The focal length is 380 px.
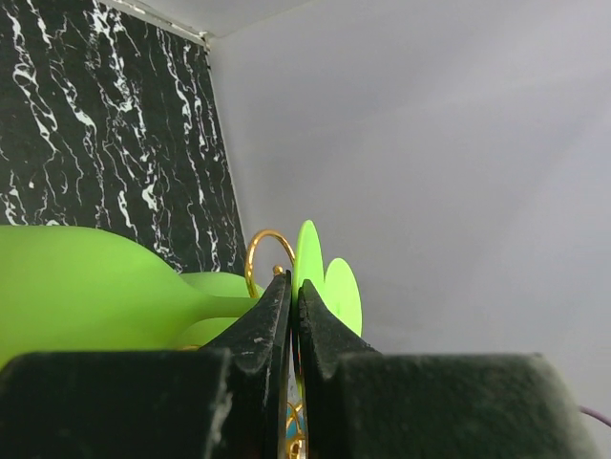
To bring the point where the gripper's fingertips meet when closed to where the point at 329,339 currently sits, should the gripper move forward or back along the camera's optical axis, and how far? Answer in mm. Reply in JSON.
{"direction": "back", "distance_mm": 68}

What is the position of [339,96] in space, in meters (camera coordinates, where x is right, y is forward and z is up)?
(0.078, 0.717, 0.261)

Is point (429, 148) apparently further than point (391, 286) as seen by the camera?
No

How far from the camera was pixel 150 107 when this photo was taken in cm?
59.8

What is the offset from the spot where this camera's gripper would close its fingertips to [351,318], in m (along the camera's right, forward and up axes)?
(0.042, 0.132, -0.046)

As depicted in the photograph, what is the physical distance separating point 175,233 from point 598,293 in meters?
0.689

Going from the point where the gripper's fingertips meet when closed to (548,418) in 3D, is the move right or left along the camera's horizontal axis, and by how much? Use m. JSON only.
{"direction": "right", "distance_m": 0.022}

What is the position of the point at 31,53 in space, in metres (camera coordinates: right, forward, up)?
(-0.314, 0.435, 0.211)

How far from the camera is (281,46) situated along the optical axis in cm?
75.4

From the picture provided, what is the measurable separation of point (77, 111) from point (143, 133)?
0.355 ft

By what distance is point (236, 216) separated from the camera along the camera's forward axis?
786 millimetres

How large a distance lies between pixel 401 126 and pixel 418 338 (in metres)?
0.406

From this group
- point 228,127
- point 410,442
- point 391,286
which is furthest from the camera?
point 228,127

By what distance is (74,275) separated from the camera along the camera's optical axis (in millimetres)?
150

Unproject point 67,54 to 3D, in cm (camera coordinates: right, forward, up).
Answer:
(-29.9, 47.7, 22.8)

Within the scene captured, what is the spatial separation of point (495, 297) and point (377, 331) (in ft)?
0.759

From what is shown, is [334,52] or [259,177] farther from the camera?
[259,177]

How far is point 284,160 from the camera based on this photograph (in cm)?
78.5

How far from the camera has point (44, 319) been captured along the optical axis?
146 millimetres

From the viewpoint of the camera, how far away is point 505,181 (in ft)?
2.029

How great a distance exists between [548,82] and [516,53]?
69 millimetres

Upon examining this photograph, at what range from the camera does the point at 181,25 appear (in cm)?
70.9

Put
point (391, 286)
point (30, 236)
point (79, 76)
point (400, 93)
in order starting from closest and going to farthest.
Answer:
point (30, 236)
point (79, 76)
point (400, 93)
point (391, 286)

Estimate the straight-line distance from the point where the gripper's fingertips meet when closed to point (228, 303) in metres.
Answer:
0.037

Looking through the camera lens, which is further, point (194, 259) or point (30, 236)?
point (194, 259)

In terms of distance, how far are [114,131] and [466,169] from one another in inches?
22.23

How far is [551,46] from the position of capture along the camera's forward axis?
1.866ft
